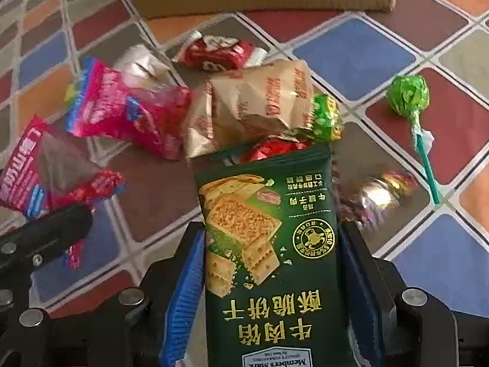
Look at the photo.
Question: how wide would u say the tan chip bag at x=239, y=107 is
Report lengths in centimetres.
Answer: 3.6

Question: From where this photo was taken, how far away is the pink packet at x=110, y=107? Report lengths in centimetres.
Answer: 19.0

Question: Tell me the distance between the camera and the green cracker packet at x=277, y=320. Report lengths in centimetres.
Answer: 9.3

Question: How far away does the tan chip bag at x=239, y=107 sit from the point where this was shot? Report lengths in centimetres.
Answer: 17.1

